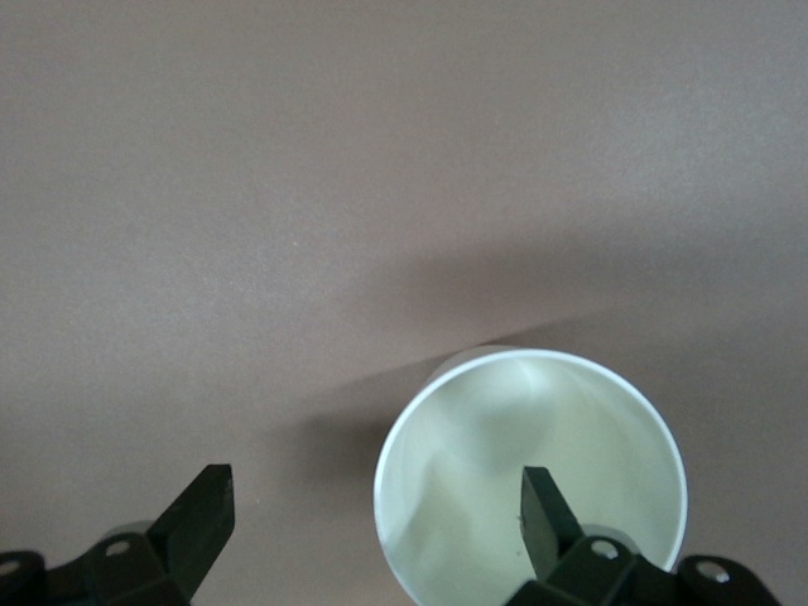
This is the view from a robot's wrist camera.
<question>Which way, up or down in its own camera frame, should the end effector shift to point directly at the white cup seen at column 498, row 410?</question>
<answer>up</answer>
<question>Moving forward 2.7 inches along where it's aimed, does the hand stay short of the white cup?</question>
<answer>no</answer>
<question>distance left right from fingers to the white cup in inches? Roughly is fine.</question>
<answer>right: 2 inches</answer>
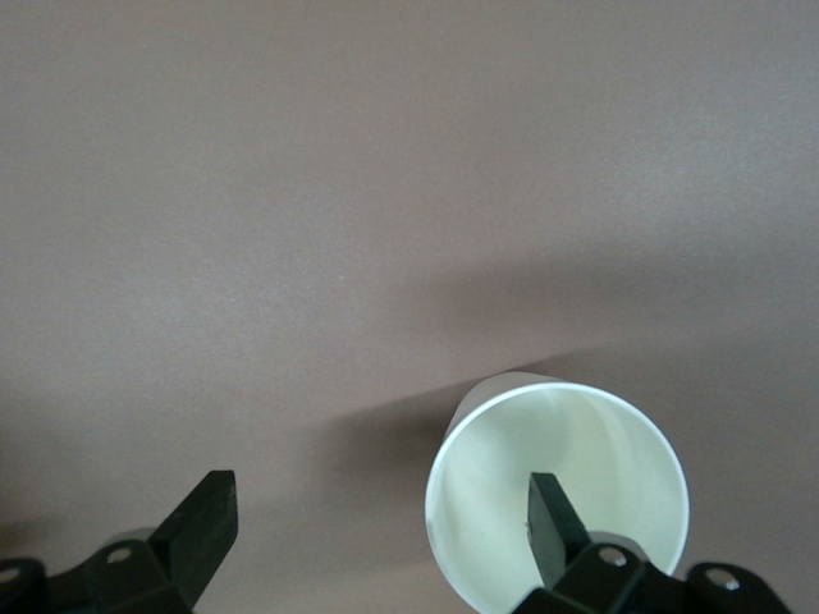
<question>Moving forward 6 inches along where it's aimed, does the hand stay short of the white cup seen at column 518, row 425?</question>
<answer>no</answer>
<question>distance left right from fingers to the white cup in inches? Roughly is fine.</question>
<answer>right: 2 inches</answer>
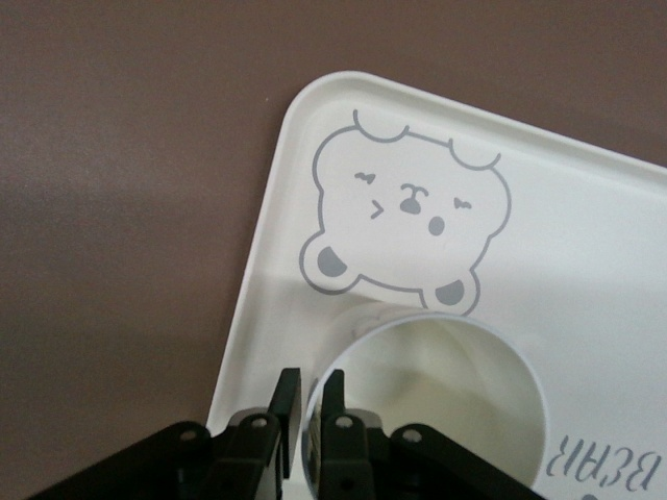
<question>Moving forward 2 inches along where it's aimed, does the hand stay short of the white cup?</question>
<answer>no</answer>
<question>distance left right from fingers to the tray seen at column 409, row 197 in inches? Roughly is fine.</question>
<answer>right: 2 inches</answer>
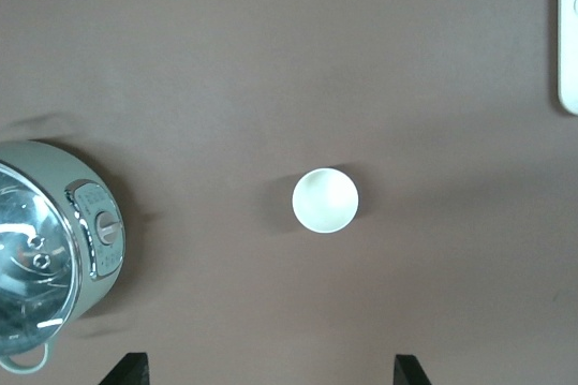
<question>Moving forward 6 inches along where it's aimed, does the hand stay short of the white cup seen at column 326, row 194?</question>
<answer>yes</answer>
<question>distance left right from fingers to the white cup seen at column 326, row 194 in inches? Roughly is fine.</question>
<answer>right: 2 inches</answer>
